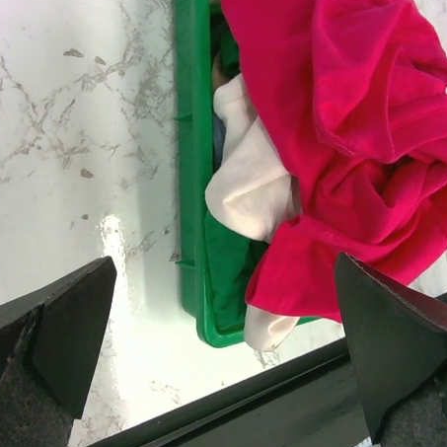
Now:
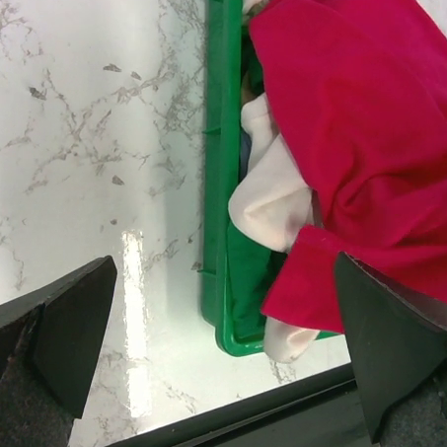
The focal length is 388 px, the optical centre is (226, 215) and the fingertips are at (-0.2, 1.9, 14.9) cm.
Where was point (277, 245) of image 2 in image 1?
[257, 234]
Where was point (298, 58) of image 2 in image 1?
[272, 37]
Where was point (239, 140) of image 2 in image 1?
[212, 126]
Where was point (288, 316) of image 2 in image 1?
[273, 306]
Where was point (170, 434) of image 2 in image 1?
[155, 427]
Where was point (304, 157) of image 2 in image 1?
[283, 142]
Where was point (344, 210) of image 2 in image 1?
[326, 196]
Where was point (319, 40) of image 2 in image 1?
[293, 17]
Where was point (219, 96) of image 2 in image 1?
[189, 79]
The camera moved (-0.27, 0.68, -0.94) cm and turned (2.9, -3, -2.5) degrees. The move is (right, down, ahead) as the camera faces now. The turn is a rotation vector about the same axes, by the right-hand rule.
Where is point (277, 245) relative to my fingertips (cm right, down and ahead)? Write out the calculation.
Match in image 1: (257, 234)
Lens distortion: small
Corrected for the turn = (257, 234) rotated by (-2.9, 3, 2.5) degrees = (276, 256)
Shift in y = 256 - 245 = 11 px
Pixels from centre = 256 - 215 = 41 px
Depth = (focal length * move down - pixels from centre * move ahead) / shift = (388 * 0.68 - 41 * (-0.94)) / 11 = (263.84 - (-38.54)) / 11 = 302.38 / 11 = 27.5 cm
Right of the camera = (x - centre x) * depth / focal length = (277 - 226) * 27.5 / 388 = 3.6 cm
Down from the camera = (y - centre y) * depth / focal length = (245 - 215) * 27.5 / 388 = 2.1 cm
From the fingertips = (right, down, depth) - fingertips = (3.6, 2.1, 27.5) - (-0.2, 1.9, 14.9) = (3.8, 0.2, 12.6) cm
Would closing now pinch that exact spot? no
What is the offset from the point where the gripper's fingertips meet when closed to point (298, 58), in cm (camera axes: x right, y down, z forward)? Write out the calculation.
Match in image 1: (272, 37)
Lens distortion: small
Corrected for the turn = (272, 37) rotated by (-2.9, 3, 2.5) degrees = (299, 61)
Shift in y = 61 - 58 = 3 px, too small to triangulate
Estimated depth ≈ 26.6 cm
Right of the camera ≈ 5.0 cm
Down from the camera ≈ -10.9 cm
From the fingertips = (right, down, depth) - fingertips = (5.0, -10.9, 26.6) - (-0.2, 1.9, 14.9) = (5.2, -12.8, 11.7) cm
Would closing now pinch that exact spot? no
